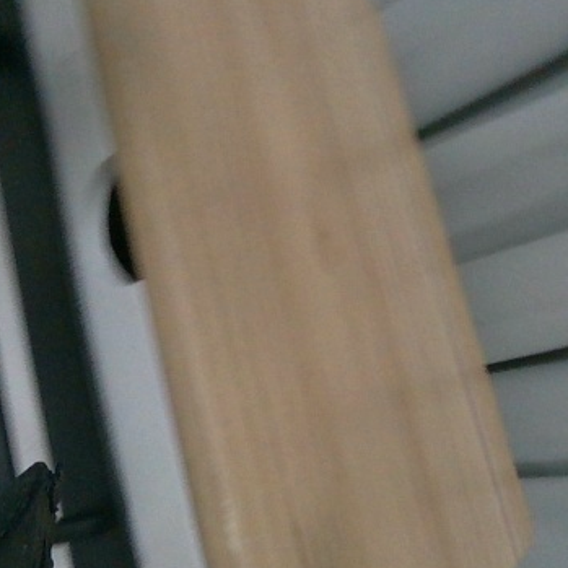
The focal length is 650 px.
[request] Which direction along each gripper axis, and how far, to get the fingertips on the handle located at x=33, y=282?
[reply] 74 mm left, 22 mm down and 106 mm forward
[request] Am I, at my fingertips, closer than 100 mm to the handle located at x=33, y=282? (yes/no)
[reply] No
